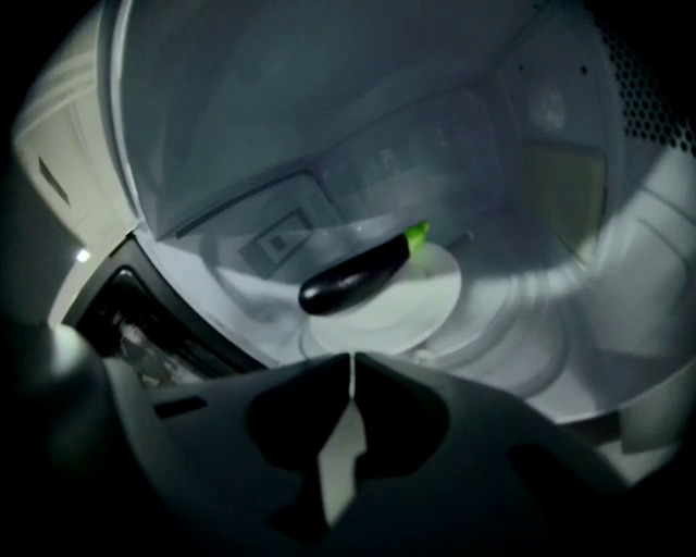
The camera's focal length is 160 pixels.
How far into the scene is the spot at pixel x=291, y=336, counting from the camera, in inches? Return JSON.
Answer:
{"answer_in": 6.8}
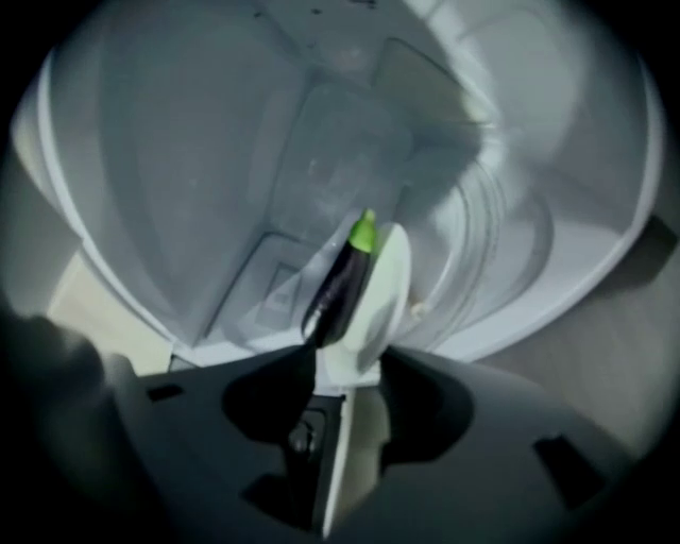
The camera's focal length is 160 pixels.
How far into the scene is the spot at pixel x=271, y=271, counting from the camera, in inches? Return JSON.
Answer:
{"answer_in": 10.3}
